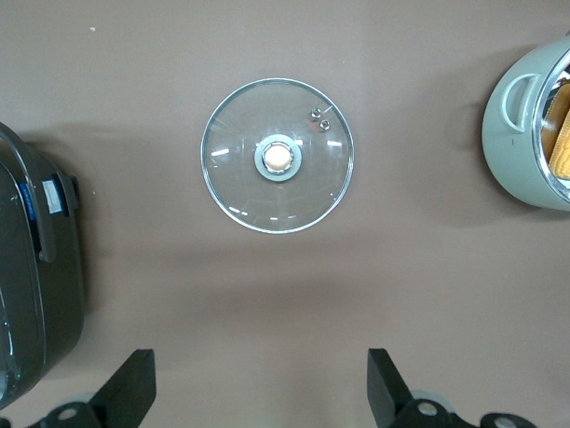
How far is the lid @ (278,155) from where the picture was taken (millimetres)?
~528 millimetres
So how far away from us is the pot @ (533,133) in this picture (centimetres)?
~44.7 centimetres
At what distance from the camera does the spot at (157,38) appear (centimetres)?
~54.1 centimetres
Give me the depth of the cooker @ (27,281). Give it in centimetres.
~42.9 centimetres
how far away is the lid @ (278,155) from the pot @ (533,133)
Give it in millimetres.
~329 millimetres
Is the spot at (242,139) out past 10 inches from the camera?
yes
